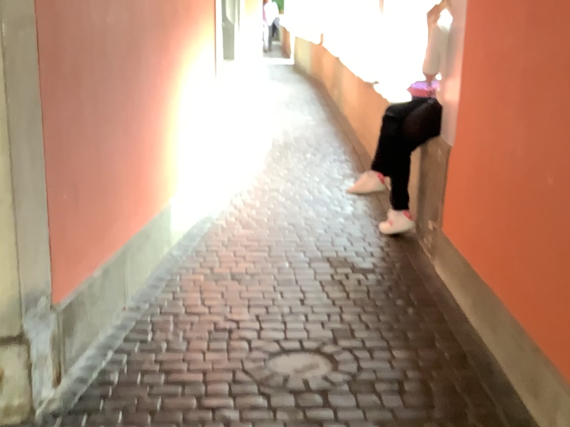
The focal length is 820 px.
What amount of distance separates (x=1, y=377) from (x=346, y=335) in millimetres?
1445

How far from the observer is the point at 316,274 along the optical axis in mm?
4201

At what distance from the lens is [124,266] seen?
141 inches

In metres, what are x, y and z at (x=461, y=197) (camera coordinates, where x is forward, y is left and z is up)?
(3.84, -0.82, 0.07)

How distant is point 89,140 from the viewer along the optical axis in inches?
122

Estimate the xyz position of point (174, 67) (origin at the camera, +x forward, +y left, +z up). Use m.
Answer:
(4.41, 0.59, 0.78)

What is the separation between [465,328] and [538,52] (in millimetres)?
1242

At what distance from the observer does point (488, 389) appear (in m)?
2.94

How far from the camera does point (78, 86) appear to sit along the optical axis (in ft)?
9.71

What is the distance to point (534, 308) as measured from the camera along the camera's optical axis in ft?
9.24

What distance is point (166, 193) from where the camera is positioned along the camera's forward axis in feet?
14.4

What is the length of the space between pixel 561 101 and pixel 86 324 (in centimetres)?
187

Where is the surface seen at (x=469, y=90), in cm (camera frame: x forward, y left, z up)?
(381, -85, 56)

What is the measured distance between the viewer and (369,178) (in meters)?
4.78

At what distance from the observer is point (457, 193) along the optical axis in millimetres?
3919
